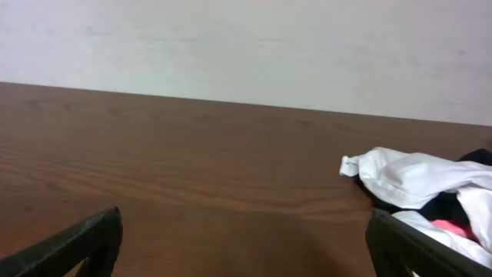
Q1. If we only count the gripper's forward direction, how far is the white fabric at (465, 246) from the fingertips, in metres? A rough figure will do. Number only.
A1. 0.13

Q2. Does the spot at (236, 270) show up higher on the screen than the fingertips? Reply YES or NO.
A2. NO.

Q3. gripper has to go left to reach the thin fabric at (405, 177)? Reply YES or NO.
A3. NO.

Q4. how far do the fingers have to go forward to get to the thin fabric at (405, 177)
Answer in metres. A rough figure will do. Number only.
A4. 0.18

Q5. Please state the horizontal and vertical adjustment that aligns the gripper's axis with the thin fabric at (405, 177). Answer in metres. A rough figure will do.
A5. right by 0.19 and down by 0.10

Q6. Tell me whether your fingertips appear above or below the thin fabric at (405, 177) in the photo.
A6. Below.

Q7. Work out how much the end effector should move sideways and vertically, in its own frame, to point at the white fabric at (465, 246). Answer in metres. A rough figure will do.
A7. right by 0.24 and down by 0.15

